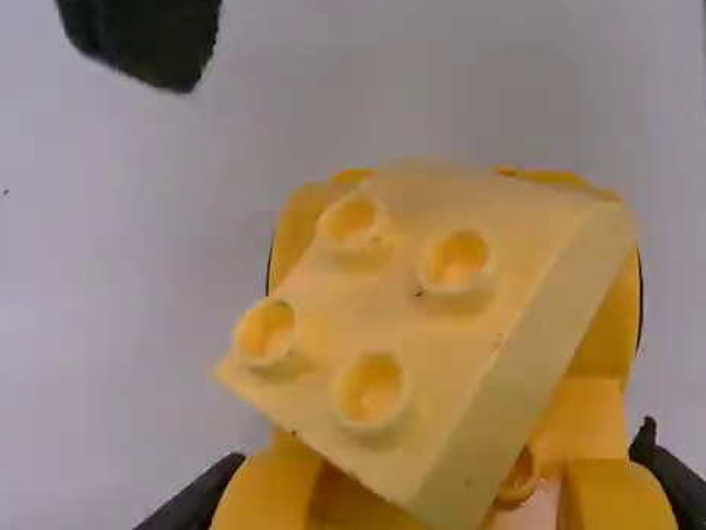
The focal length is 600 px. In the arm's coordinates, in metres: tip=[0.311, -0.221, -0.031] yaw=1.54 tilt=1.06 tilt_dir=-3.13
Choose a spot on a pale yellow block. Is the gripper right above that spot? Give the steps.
Pale yellow block: at (458, 337)
Spot straight below the gripper: (442, 483)
Error right in the image ≈ 0.005 m
Error up in the image ≈ 0.005 m
Image right, in the arm's axes = (cos(yaw), sin(yaw)) = (cos(1.54), sin(1.54)) = (0.031, 1.000)
Image up, in the arm's axes = (-sin(yaw), cos(yaw)) = (-1.000, 0.031)
Move = error right × image right + error up × image up = 0.005 × (0.031, 1.000) + 0.005 × (-1.000, 0.031) = (-0.005, 0.005) m
New position = tip + move = (0.311, -0.221) + (-0.005, 0.005) = (0.306, -0.216) m
Length of the move = √((-0.005)² + 0.005²) = 0.007 m
Lined up (within 0.02 m)? 0.007 < 0.02, so yes
